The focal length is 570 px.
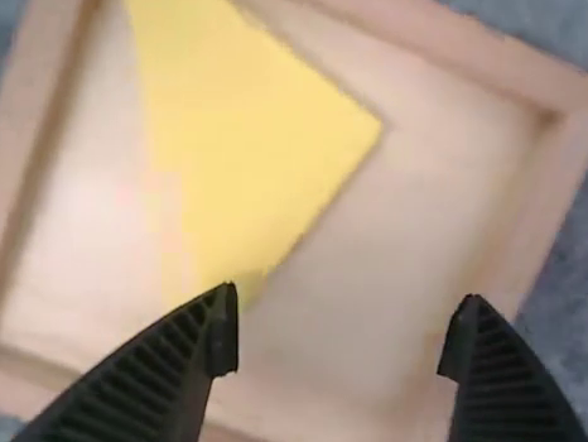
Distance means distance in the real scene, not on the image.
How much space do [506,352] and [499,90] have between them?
0.060 meters

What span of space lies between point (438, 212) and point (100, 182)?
0.264 feet

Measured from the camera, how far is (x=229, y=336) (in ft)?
0.366

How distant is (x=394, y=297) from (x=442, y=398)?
27mm

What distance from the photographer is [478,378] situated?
0.099 meters

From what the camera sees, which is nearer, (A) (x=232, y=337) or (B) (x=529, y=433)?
(B) (x=529, y=433)

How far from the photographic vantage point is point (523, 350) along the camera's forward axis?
0.105 meters

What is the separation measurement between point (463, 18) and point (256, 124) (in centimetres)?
5.0

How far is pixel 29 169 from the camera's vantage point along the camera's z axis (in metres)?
0.127

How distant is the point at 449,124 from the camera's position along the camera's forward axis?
135 millimetres

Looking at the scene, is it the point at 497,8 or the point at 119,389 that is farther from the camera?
the point at 497,8

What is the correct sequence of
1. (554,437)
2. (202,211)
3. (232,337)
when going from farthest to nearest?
(202,211) → (232,337) → (554,437)

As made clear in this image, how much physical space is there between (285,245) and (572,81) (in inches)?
2.87

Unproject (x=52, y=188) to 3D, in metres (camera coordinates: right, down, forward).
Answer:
(-0.057, -0.008, 0.132)

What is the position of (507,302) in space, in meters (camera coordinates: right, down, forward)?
(0.049, 0.019, 0.138)

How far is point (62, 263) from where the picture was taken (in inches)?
5.35

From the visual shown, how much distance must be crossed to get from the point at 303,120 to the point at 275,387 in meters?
0.066

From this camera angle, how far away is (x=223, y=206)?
13.4cm

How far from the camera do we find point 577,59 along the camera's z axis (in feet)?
0.445

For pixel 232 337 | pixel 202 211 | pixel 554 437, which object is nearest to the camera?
pixel 554 437

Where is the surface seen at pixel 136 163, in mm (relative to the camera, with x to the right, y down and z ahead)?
(-37, -14, 133)

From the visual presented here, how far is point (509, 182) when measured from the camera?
0.139 meters
